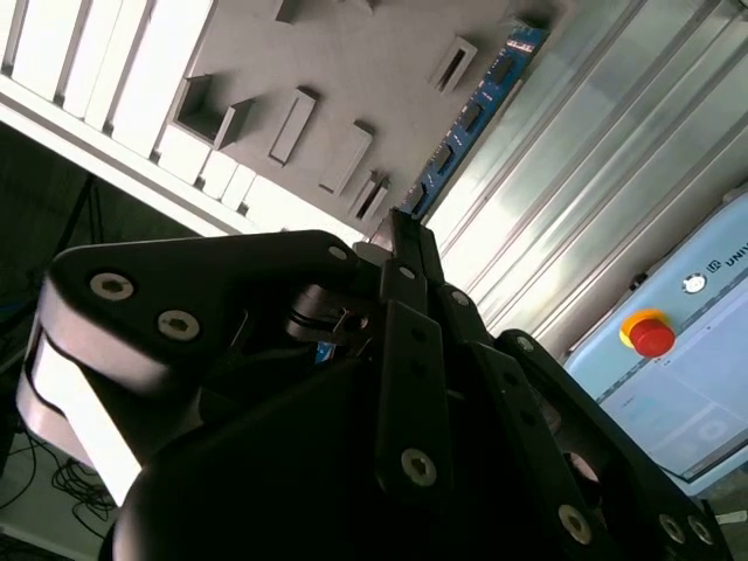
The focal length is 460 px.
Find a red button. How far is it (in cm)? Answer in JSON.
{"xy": [650, 336], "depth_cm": 34.2}
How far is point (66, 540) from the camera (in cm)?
169.5
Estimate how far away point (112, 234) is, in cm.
127.5
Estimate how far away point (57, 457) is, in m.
1.512
